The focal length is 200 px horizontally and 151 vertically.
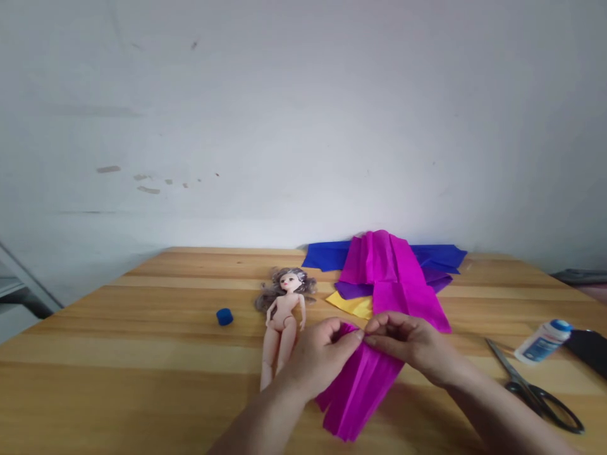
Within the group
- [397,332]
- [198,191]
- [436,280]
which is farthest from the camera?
[198,191]

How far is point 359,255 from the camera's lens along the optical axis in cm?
59.4

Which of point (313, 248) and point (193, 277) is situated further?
point (313, 248)

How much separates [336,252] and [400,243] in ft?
0.689

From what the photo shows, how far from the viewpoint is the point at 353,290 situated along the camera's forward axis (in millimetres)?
481

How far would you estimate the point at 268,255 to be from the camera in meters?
0.687

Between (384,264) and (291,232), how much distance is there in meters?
0.325

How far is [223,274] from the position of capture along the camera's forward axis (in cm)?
57.6

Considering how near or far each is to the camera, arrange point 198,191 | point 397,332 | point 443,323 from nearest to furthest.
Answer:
point 397,332
point 443,323
point 198,191

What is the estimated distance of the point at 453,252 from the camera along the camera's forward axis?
0.577 m

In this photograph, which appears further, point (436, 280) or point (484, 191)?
point (484, 191)

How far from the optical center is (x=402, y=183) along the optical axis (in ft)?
1.946

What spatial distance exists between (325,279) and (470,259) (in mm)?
488

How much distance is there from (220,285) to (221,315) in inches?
5.51

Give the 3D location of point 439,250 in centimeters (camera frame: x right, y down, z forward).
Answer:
(41.6, 9.2, 58.8)

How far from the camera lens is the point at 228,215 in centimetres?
67.7

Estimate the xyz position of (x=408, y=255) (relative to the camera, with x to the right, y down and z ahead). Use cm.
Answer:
(31.4, 10.9, 58.2)

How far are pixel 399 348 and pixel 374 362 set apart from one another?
4.5cm

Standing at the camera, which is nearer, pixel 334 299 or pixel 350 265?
pixel 334 299

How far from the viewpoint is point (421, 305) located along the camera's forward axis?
411 millimetres

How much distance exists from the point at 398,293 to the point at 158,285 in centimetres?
60.0

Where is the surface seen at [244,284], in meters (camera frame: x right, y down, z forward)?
(-0.152, 0.197, 0.530)

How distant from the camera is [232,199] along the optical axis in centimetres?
64.9
